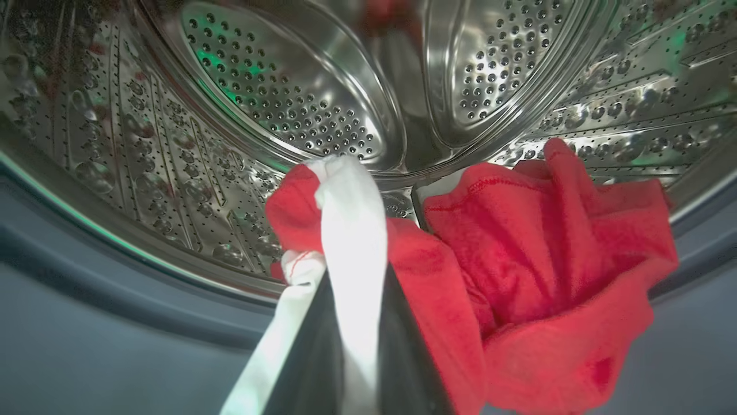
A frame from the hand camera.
### Range to point [406, 109] in mm?
about 361 mm

### Let me know the depth of point [366, 98]. (in mm)
about 368 mm

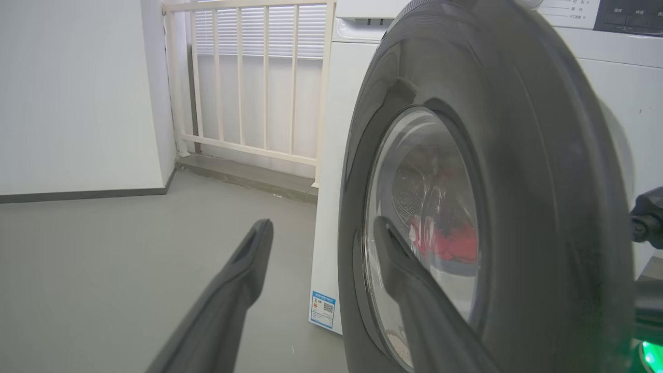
### Range to point [266, 18] in mm?
about 1304 mm

### Let me know the depth of point [297, 78]. (in mm)
about 1385 mm

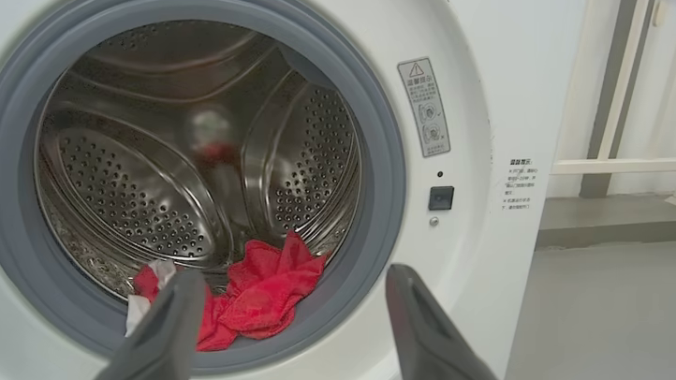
### Range to point [399, 64] in mm?
about 372 mm

### Let me know the depth of point [116, 128]. (in mm)
about 680 mm

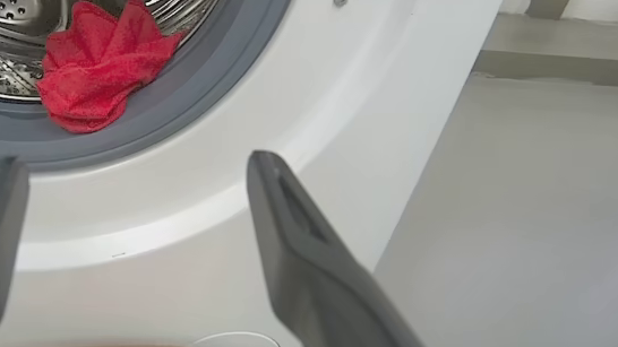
### Range to point [255, 53] in mm?
about 359 mm

### Let me know the depth of point [451, 164]. (in mm)
about 1141 mm

